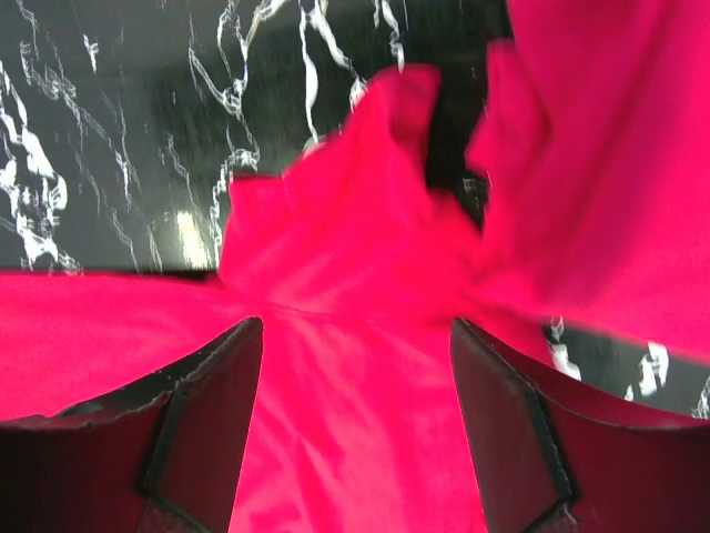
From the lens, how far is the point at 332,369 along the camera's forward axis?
294 millimetres

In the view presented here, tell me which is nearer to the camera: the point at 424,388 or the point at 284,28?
the point at 284,28

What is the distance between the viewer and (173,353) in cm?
31.7

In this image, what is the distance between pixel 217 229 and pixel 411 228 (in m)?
0.128

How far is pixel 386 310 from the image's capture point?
10.32 inches

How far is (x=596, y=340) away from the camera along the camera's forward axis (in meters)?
0.251

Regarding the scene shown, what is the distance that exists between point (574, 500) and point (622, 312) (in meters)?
0.155

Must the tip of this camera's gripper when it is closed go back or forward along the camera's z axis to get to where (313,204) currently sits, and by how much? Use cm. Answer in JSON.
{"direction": "forward", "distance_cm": 9.3}

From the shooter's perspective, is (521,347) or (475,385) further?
(521,347)

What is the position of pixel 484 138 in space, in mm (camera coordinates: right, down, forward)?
(54, -58, 187)

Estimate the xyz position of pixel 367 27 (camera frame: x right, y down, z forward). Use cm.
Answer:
(0.4, -12.0, 21.2)

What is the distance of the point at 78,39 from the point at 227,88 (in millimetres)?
94

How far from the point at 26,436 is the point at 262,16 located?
230 millimetres

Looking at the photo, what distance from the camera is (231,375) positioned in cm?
11.4

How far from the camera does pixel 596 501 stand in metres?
0.062

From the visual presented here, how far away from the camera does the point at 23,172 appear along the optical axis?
290 mm

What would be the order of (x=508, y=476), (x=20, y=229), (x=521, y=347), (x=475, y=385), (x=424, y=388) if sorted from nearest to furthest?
1. (x=508, y=476)
2. (x=475, y=385)
3. (x=521, y=347)
4. (x=424, y=388)
5. (x=20, y=229)

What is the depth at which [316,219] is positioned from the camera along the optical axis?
0.245 metres

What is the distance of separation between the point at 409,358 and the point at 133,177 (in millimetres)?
209

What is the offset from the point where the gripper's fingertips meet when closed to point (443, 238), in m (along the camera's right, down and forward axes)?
(0.048, -0.038, 0.089)

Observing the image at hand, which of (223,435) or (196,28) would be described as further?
(196,28)

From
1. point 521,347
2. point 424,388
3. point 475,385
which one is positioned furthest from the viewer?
point 424,388

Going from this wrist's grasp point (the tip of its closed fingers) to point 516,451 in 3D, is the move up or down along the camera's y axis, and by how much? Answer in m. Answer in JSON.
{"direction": "down", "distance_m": 0.018}

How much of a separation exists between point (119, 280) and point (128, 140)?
0.327 feet

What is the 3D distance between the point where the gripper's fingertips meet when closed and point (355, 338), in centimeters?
13.3

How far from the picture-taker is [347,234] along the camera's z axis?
243mm

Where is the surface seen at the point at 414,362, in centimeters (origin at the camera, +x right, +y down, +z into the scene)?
(3.5, 5.8, 27.6)
